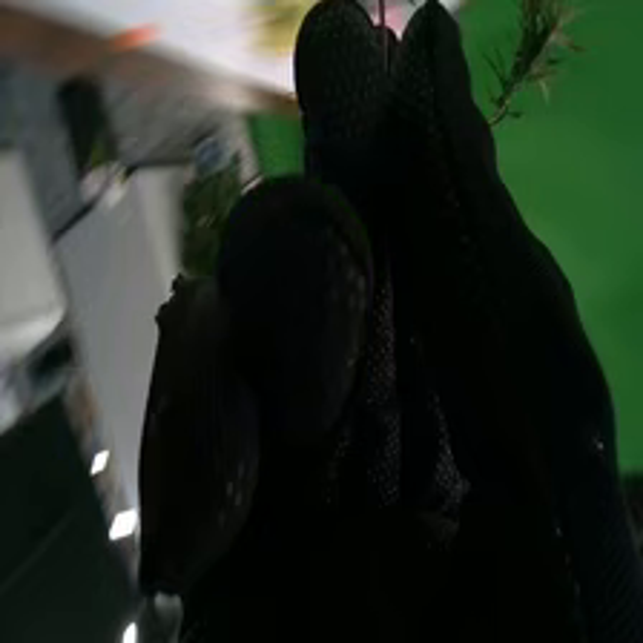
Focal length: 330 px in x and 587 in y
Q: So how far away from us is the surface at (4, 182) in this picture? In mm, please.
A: 1672 millimetres from the camera.
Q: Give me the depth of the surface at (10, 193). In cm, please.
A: Estimated at 168.9 centimetres.
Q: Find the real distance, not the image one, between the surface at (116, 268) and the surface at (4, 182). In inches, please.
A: 47.0 inches or so.
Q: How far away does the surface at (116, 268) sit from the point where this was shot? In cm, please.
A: About 284.2 centimetres from the camera.
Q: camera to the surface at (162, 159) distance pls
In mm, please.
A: About 2859 millimetres from the camera.
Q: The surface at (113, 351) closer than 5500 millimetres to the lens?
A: Yes.
